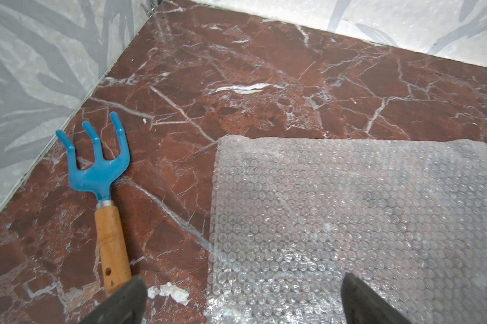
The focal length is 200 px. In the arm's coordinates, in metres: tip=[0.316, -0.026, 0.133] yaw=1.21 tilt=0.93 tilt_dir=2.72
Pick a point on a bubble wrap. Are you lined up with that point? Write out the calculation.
Bubble wrap: at (404, 213)
Spot straight below the gripper: (234, 281)
Offset right in the picture ~ 0.212 m
Offset up in the picture ~ 0.069 m
Picture right, in the arm's axes = (cos(yaw), sin(yaw)) = (cos(1.21), sin(1.21)) = (0.353, 0.936)
Picture up, in the arm's axes = (-sin(yaw), cos(yaw)) = (-0.936, 0.353)
Move = offset right * picture right + offset up * picture up = 0.212 * (0.353, 0.936) + 0.069 * (-0.936, 0.353) = (0.010, 0.223) m
New position = tip + move = (0.316, -0.026) + (0.010, 0.223) = (0.326, 0.197) m
Distance to move = sqrt(0.010**2 + 0.223**2) = 0.223 m
Lined up (within 0.02 m)? 0.223 >= 0.02, so no
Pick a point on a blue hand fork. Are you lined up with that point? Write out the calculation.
Blue hand fork: at (92, 180)
Spot straight below the gripper: (234, 281)
Offset right in the picture ~ -0.168 m
Offset up in the picture ~ 0.101 m
Picture right, in the arm's axes = (cos(yaw), sin(yaw)) = (cos(1.21), sin(1.21)) = (0.353, 0.936)
Picture up, in the arm's axes = (-sin(yaw), cos(yaw)) = (-0.936, 0.353)
Move = offset right * picture right + offset up * picture up = -0.168 * (0.353, 0.936) + 0.101 * (-0.936, 0.353) = (-0.154, -0.122) m
New position = tip + move = (0.316, -0.026) + (-0.154, -0.122) = (0.162, -0.148) m
Distance to move = sqrt((-0.154)**2 + (-0.122)**2) = 0.196 m
Lined up (within 0.02 m)? 0.196 >= 0.02, so no
